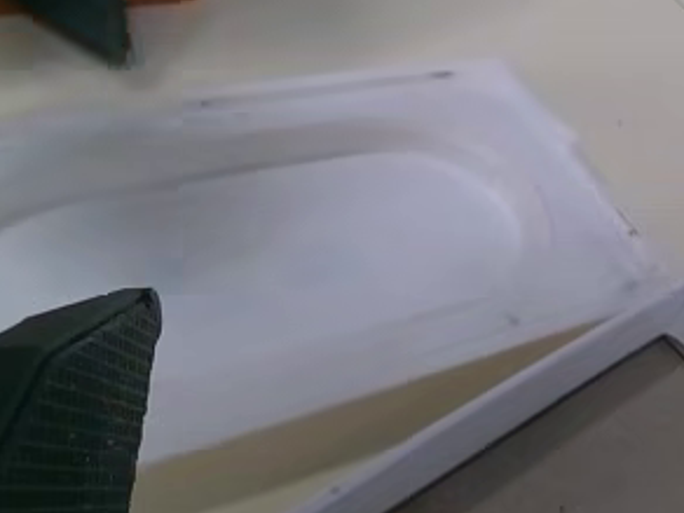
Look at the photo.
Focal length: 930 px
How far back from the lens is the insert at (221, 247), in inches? 7.5 inches
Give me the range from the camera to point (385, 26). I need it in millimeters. 258 millimeters
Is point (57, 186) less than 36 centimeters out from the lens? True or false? true
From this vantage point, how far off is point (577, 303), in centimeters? 19.8 centimeters
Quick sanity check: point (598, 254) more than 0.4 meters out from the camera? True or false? false
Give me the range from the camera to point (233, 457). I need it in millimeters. 160 millimeters
